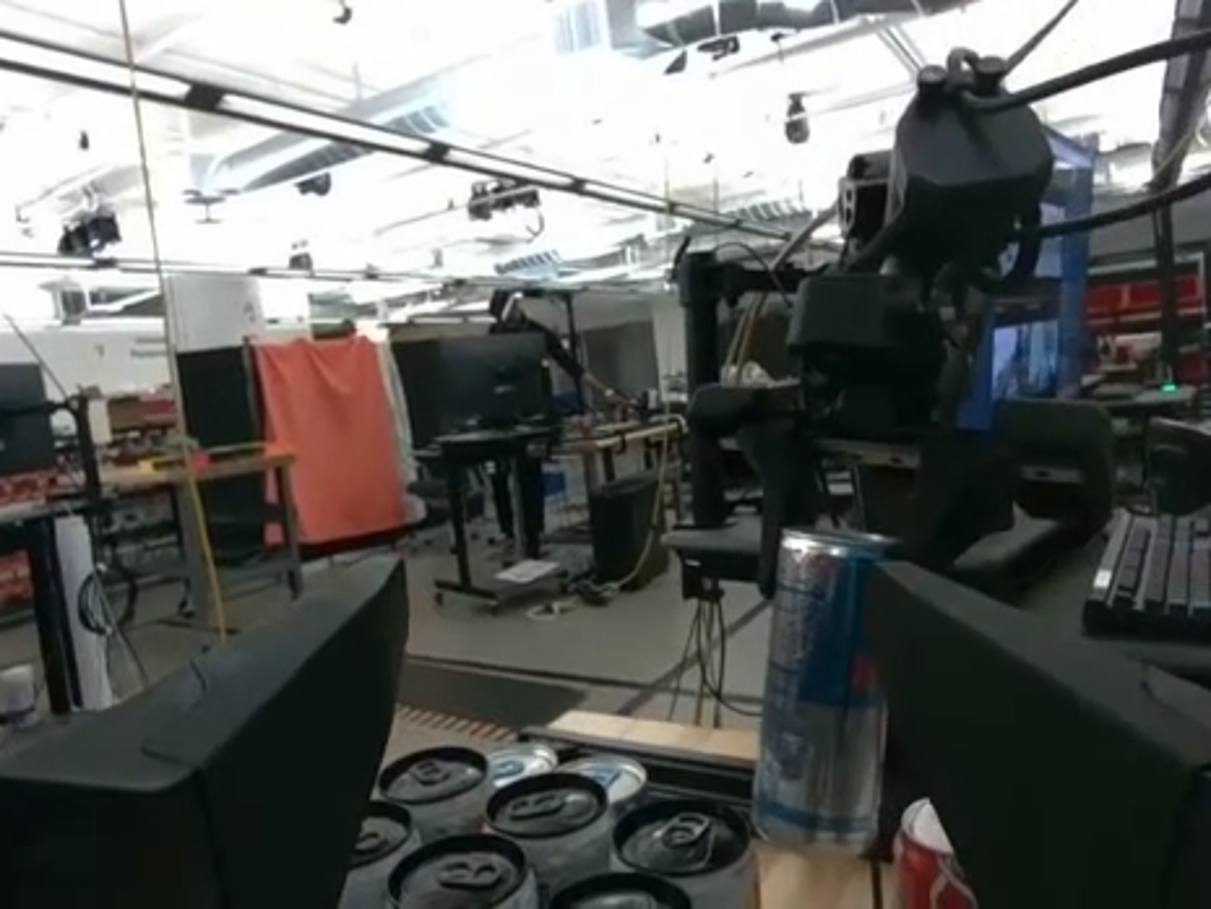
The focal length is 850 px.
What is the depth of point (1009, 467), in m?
0.341
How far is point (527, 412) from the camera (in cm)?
464.5
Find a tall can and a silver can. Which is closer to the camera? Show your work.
Tall can: at (824, 701), depth ≈ 33.0 cm
Silver can: at (436, 782), depth ≈ 40.2 cm
Depths: 33.0 < 40.2
Answer: tall can
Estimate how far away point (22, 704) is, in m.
3.268
